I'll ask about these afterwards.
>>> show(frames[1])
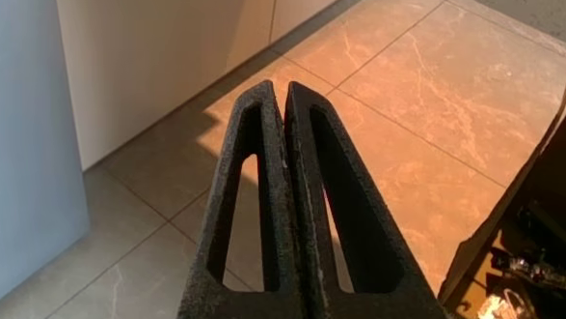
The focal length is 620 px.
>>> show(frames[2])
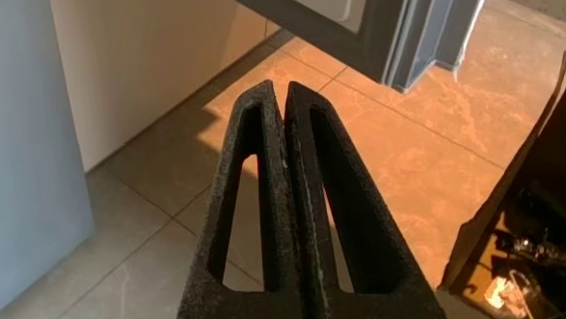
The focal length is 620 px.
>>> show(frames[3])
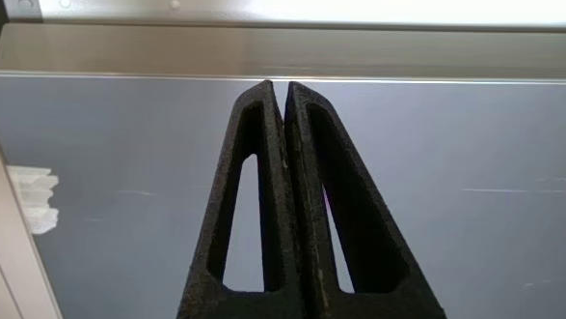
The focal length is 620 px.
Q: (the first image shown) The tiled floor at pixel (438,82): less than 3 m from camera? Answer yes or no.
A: Yes.
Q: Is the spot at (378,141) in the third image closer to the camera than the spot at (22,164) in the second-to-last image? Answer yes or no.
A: Yes.
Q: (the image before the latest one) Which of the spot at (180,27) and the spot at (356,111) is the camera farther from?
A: The spot at (356,111).
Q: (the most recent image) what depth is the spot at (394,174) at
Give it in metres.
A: Approximately 0.51 m.
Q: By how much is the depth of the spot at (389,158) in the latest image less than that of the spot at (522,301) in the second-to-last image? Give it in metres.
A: 0.56 m.
